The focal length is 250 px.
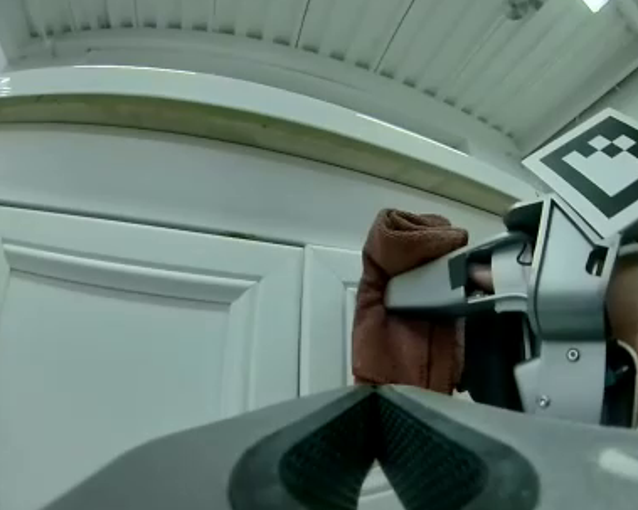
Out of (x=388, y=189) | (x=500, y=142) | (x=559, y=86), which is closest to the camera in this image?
(x=388, y=189)

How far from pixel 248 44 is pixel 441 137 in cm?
196.1

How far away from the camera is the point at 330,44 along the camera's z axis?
1.809 metres

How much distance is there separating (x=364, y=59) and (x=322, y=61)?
1.207 feet

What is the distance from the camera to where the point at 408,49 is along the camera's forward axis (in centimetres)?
171.2

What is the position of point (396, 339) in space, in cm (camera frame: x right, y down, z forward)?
(5.1, 5.7, 15.9)

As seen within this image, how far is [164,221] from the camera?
0.189 m

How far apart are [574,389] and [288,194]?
23.6cm

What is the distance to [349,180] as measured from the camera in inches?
9.89

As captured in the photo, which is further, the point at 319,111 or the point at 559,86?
the point at 559,86

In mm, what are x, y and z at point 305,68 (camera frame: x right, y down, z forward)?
(-165, -1563, 1877)

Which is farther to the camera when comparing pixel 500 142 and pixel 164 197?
pixel 500 142

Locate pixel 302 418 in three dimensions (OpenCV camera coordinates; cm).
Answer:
(-0.7, 5.5, 7.8)

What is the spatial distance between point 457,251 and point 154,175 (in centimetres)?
23.8

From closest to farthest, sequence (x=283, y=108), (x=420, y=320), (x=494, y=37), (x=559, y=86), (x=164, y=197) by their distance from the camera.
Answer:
(x=420, y=320) < (x=164, y=197) < (x=283, y=108) < (x=494, y=37) < (x=559, y=86)

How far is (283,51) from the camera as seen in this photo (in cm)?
185.6

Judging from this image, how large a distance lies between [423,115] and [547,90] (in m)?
1.363

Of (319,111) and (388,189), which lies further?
(388,189)

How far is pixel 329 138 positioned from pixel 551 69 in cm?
288.3

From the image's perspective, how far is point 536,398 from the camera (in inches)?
3.08

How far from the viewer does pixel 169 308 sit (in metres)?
0.171

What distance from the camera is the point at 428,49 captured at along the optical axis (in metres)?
1.665

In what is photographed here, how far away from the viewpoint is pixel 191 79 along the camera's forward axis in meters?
0.204
